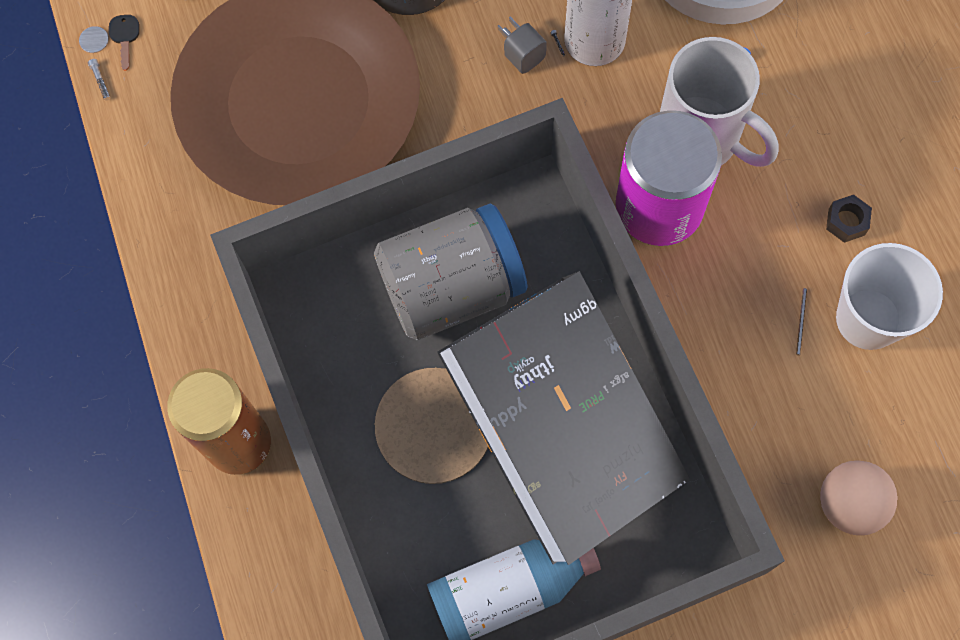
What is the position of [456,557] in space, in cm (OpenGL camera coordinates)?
(-1.8, -18.4, -107.5)

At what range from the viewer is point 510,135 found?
43.47 inches

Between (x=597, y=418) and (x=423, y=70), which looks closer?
(x=597, y=418)

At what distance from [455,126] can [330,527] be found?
37.3cm

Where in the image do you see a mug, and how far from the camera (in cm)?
[719,91], 116.6 cm

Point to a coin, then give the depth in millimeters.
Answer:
[93,39], 1217 millimeters

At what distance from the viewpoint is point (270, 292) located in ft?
3.749

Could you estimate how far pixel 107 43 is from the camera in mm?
1217

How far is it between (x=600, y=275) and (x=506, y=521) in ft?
0.713

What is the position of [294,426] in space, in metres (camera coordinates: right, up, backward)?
(-0.139, -0.080, -1.035)

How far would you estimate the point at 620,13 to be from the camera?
1121 millimetres

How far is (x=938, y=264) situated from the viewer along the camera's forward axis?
1140 millimetres

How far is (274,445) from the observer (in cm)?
110.7

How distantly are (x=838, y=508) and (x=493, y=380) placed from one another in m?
0.279

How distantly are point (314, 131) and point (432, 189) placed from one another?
12.3 centimetres

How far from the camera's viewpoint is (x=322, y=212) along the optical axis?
3.594 ft

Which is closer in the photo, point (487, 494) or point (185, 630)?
point (487, 494)

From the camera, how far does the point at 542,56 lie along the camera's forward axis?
1.194m

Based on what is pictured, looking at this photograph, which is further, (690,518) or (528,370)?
(690,518)
